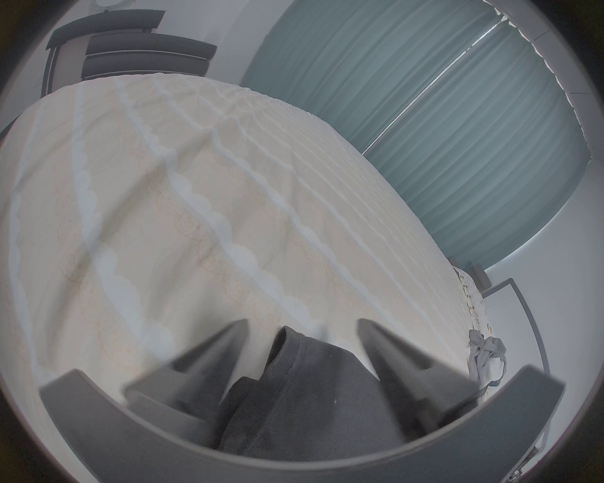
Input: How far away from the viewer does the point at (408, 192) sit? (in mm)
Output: Approximately 1270 millimetres.
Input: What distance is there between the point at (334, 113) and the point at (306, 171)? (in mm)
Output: Approximately 1470 millimetres.
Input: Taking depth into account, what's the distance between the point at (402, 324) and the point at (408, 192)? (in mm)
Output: Approximately 1465 millimetres.
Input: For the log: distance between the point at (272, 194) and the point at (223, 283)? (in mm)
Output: Approximately 110 millimetres.
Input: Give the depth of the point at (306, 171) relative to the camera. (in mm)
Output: Approximately 261 millimetres.
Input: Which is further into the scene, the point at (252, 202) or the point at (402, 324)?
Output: The point at (402, 324).
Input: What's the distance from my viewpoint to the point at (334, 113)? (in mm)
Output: Approximately 1240 millimetres.
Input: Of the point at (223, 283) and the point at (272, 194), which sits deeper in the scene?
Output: The point at (272, 194).
